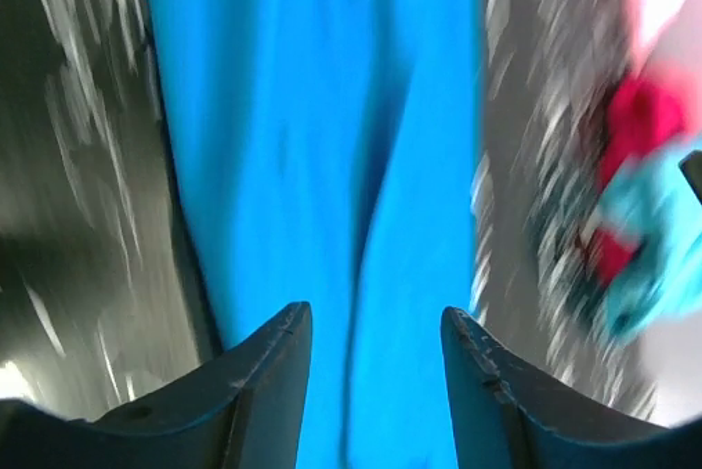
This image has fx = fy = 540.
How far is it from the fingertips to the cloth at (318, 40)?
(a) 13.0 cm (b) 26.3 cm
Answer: (a) 13.0 cm
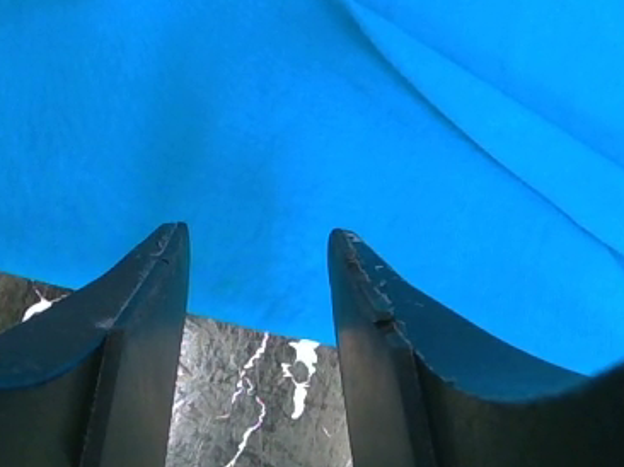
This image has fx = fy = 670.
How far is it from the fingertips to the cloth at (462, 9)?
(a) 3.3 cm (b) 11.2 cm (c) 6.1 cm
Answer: (b) 11.2 cm
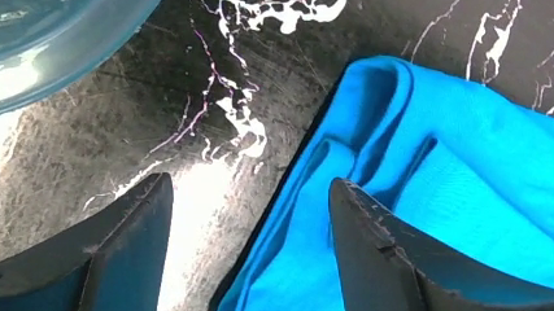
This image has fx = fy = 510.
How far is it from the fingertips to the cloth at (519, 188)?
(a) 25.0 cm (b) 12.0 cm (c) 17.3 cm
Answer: (c) 17.3 cm
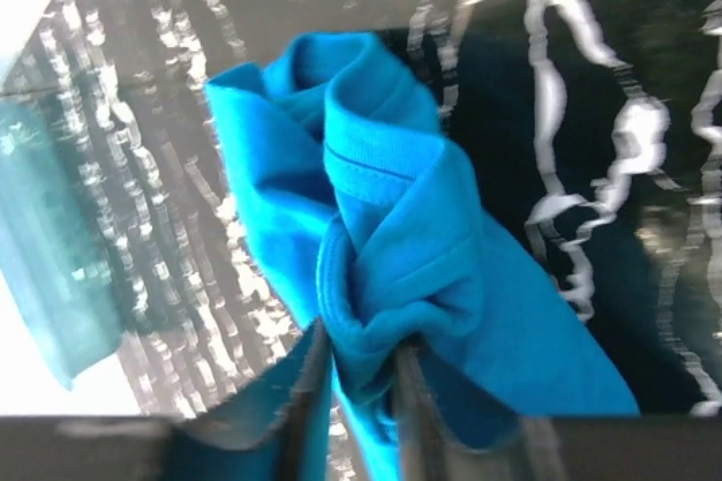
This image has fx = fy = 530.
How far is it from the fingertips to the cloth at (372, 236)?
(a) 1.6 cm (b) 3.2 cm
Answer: (b) 3.2 cm
